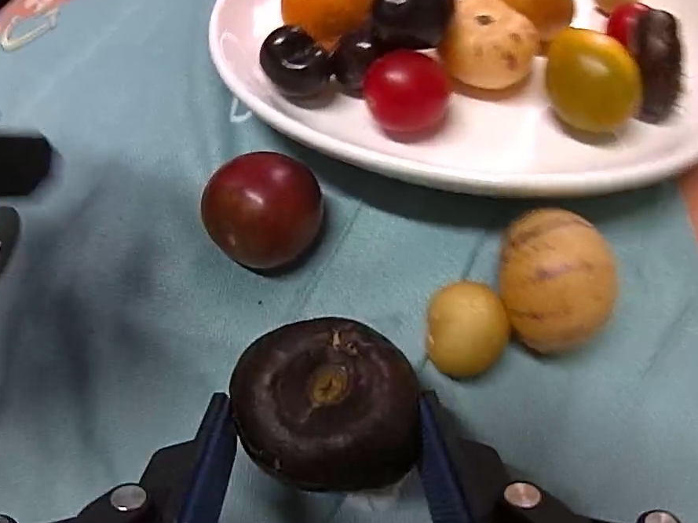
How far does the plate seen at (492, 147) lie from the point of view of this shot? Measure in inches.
6.7 inches
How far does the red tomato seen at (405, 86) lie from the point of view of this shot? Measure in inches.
6.2 inches
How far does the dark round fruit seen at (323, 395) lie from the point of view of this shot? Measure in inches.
4.2 inches
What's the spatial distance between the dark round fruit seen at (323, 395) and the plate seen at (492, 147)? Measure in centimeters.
11.7 centimeters
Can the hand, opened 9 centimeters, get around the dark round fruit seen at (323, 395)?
Yes
